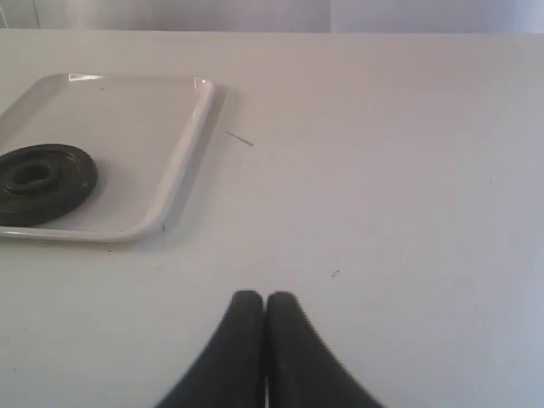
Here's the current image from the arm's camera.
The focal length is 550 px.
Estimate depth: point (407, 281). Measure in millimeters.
Approximately 330 millimeters
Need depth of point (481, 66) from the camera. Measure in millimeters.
Approximately 573 millimeters
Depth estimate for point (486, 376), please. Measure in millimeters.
Approximately 280 millimeters
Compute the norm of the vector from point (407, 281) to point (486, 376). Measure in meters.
Approximately 0.068 meters
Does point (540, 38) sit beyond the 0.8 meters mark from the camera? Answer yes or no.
No
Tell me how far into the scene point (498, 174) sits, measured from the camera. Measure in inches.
Approximately 16.4 inches
